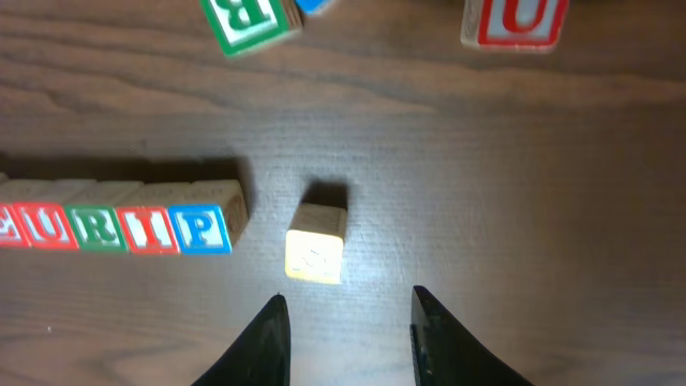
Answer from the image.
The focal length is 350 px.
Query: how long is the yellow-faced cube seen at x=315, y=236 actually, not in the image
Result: 4.2 cm
